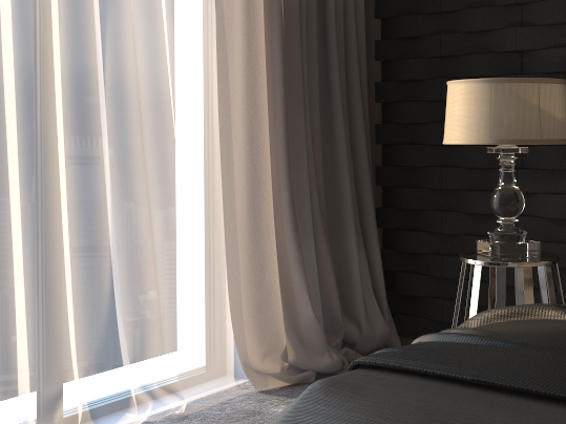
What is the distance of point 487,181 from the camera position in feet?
12.9

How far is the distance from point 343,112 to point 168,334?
133 centimetres

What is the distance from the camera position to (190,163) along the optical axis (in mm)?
3660

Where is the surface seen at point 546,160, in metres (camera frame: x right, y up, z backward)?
(1.08, 0.21, -3.69)

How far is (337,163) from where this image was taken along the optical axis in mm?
4167

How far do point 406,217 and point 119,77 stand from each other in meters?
1.59

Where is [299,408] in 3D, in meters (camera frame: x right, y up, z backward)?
(0.03, -0.38, -1.82)

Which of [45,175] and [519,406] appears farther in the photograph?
[45,175]

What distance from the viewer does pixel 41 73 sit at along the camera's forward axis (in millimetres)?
3028

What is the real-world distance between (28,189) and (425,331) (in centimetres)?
196

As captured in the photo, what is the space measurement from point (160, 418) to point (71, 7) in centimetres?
152

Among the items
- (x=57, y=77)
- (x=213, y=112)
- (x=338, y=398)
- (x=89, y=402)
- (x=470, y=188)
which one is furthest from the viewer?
(x=470, y=188)

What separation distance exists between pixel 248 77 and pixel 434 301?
1.32 metres

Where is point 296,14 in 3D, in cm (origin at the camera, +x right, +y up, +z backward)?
(6, 86, -397)

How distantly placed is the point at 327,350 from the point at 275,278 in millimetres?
396

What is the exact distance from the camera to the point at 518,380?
1639 mm

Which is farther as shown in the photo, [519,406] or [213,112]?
[213,112]

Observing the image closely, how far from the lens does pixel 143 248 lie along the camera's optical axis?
3435mm

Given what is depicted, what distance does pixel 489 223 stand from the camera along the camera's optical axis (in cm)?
395

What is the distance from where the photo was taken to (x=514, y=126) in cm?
304

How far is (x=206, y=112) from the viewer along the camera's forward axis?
144 inches

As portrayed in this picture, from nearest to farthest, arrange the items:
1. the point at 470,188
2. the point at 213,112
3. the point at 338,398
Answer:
the point at 338,398 → the point at 213,112 → the point at 470,188

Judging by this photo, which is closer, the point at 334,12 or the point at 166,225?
the point at 166,225
